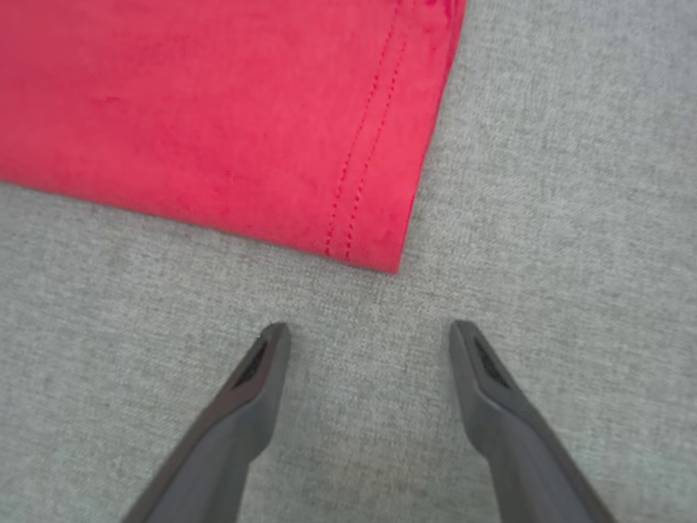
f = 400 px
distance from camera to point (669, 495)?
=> The camera is 9.0 cm from point (669, 495).
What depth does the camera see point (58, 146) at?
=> Approximately 10.2 cm.
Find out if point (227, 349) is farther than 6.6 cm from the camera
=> yes
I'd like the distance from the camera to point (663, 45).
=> 11.6 cm or so.
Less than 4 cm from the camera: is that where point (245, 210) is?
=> no
